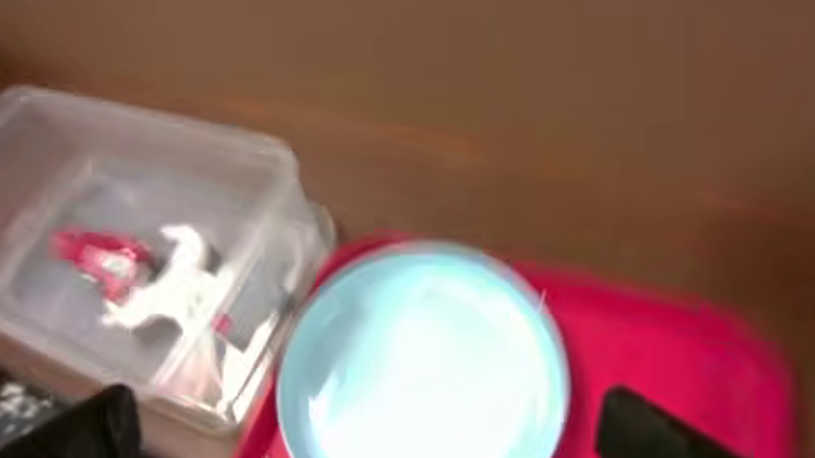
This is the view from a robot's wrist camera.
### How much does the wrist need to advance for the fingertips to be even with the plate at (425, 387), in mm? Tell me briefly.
Close to 212 millimeters.

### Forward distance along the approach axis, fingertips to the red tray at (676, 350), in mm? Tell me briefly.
Roughly 207 millimeters ahead of the tips.

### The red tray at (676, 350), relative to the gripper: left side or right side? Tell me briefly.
Looks like right.

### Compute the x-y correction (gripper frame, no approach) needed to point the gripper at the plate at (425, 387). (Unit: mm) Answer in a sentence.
The gripper should go 37 millimeters right and 187 millimeters down.

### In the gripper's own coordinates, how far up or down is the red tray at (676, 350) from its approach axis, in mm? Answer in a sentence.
Go 152 millimeters down.

